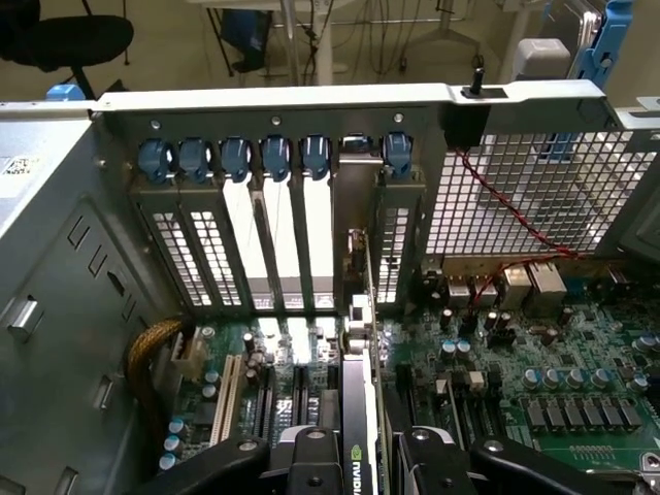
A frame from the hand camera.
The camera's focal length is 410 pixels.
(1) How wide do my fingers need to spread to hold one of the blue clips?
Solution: 14 mm.
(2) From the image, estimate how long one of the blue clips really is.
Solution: 21 mm.
